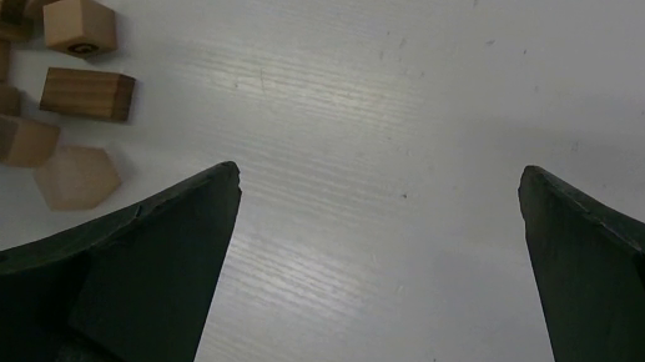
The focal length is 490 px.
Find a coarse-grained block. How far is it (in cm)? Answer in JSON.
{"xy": [84, 92], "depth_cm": 31.8}
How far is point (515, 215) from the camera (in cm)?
26.0
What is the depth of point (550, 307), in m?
0.120
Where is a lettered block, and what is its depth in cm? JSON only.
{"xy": [79, 26], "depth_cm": 31.1}
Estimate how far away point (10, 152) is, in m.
0.306
